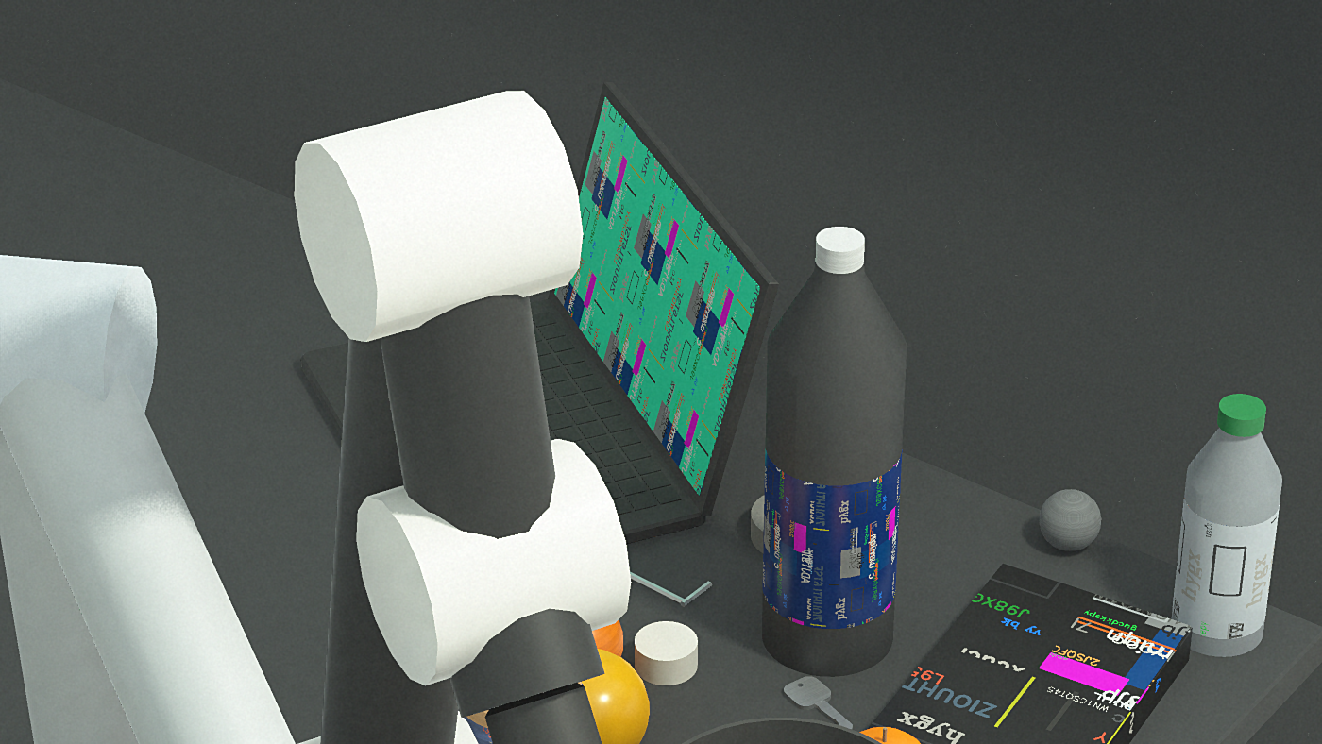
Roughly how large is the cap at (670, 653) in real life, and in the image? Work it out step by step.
Real size ≈ 4.1 cm
Opposite edges: (635, 653), (697, 653)
Apparent size = 697 - 635 = 62 px
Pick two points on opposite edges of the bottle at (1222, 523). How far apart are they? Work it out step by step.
Real size ≈ 6.1 cm
Opposite edges: (1181, 519), (1276, 530)
Apparent size = √((1276 - 1181)² + (530 - 519)²) = 96 px
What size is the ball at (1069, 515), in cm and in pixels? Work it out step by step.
Real size ≈ 4.2 cm
Opposite edges: (1069, 489), (1069, 550)
Apparent size = 550 - 489 = 61 px
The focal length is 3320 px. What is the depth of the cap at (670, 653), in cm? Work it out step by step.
Distance = focal length · real size / apparent size = 3320 · 4.1 / 62 = 219.5 cm
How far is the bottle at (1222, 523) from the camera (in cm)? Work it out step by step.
Distance = focal length · real size / apparent size = 3320 · 6.1 / 96 = 211.0 cm
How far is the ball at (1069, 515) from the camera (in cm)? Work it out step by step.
Distance = focal length · real size / apparent size = 3320 · 4.2 / 61 = 228.6 cm
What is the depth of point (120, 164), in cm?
274.5
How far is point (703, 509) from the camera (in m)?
2.316
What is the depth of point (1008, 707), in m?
2.115
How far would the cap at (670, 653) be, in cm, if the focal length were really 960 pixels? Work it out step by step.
Distance = focal length · real size / apparent size = 960 · 4.1 / 62 = 63.5 cm
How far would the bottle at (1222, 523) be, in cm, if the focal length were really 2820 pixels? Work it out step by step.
Distance = focal length · real size / apparent size = 2820 · 6.1 / 96 = 179.2 cm
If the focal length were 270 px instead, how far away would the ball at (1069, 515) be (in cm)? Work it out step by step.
Distance = focal length · real size / apparent size = 270 · 4.2 / 61 = 18.6 cm
